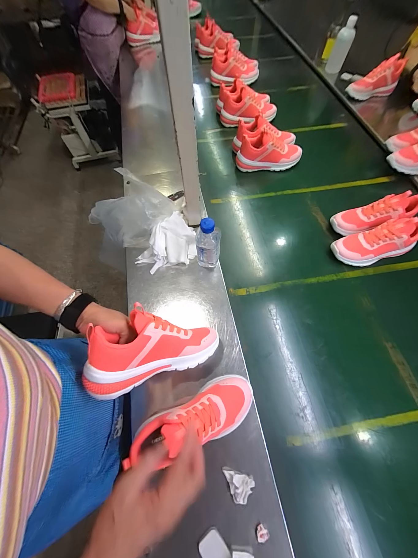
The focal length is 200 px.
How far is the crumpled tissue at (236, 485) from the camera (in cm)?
37.5
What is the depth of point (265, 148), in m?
0.702
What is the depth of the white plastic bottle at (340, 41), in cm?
96.3
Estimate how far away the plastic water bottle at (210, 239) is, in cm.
50.7
